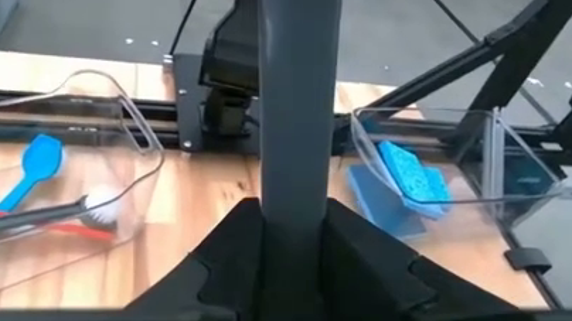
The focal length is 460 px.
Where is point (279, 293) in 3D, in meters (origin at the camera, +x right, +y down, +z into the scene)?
(-0.002, 0.027, 0.095)

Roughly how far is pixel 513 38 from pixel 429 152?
7.73 inches

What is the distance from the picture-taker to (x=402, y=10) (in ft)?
11.197

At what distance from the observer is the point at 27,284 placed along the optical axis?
403 millimetres

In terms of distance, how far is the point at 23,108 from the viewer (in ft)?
1.757

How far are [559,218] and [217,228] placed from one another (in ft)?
7.598

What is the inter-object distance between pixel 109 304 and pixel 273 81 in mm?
396

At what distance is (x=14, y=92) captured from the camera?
0.545 m

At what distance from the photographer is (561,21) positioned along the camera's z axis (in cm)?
57.2

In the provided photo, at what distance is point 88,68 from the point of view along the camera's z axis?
2.108 ft

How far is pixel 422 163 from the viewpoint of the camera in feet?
2.280

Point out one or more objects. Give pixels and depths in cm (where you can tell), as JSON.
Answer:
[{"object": "clear bin", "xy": [6, 209]}, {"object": "handle", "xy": [298, 96], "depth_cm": 8.3}]

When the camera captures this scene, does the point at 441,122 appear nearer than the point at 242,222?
No

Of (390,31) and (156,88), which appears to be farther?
(390,31)

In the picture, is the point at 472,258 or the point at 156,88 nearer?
the point at 472,258

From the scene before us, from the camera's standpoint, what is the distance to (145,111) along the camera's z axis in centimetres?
59.1

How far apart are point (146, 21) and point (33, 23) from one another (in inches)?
22.21

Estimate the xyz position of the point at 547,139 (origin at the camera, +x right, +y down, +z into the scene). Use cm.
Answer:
(44.7, -3.7, 82.1)
